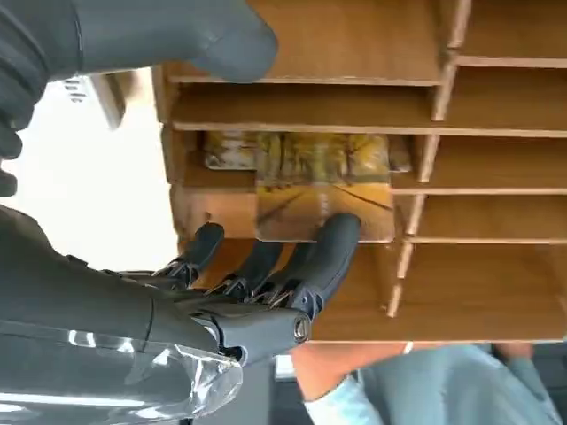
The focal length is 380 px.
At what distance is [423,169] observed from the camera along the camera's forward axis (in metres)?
0.156

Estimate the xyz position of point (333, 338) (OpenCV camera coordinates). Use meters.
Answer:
(0.026, 0.066, 0.201)

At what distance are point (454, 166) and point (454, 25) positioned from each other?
0.191 feet

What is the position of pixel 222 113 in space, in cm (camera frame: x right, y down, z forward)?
(-2.3, -3.7, 14.5)

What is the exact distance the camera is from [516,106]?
14.7cm

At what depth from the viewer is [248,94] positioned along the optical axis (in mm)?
150

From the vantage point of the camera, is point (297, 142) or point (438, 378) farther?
point (438, 378)

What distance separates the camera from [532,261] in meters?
0.214

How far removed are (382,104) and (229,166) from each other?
0.218ft

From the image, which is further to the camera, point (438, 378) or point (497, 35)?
point (438, 378)

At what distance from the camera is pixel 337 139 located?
0.527ft

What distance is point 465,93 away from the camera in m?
0.150

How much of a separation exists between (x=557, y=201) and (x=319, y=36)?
137 millimetres

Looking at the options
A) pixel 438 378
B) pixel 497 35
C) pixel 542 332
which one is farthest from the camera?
pixel 438 378

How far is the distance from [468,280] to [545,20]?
12.9 centimetres

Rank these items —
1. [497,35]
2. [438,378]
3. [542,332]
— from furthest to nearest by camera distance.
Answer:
[438,378]
[542,332]
[497,35]

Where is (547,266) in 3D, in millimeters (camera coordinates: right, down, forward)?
(143, 30, 210)

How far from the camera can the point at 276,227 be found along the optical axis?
153 mm

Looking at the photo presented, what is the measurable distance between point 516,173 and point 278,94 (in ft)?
0.344

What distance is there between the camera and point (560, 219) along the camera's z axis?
0.179 meters

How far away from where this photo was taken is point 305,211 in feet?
0.506

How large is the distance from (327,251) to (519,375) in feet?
2.545

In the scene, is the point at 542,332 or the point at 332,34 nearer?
the point at 332,34
